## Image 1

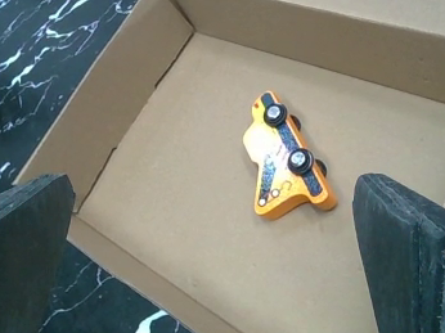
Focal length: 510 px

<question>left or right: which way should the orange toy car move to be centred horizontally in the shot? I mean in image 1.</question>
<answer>left</answer>
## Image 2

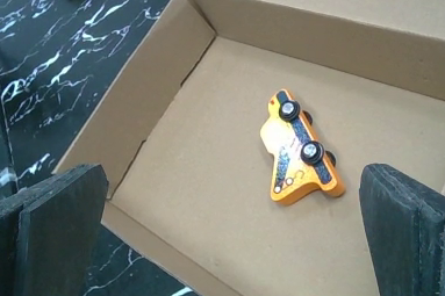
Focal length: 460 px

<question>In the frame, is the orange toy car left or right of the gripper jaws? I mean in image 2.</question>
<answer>right</answer>
